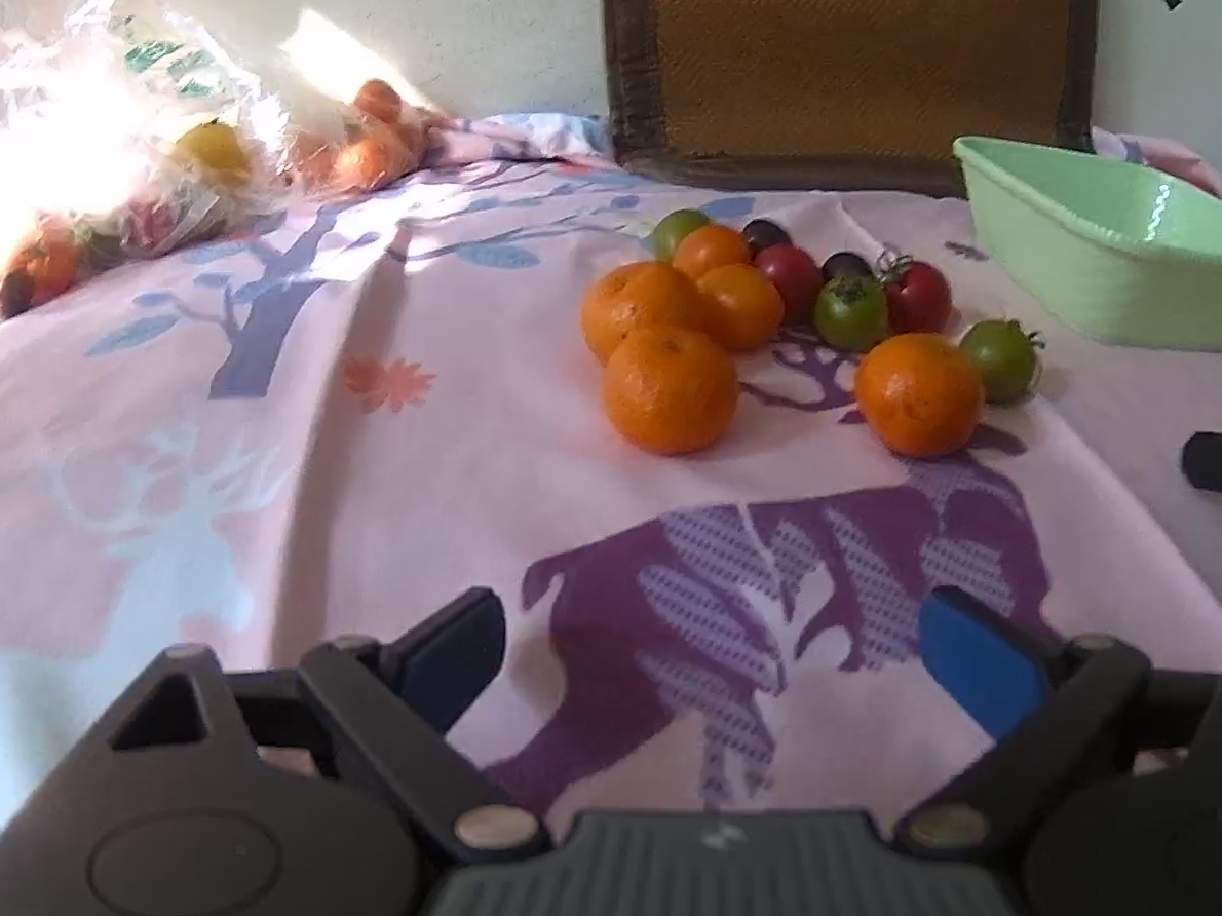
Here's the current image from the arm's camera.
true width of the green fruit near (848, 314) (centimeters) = 2.7
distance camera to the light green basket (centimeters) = 27.1
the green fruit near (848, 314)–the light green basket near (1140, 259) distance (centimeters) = 12.6
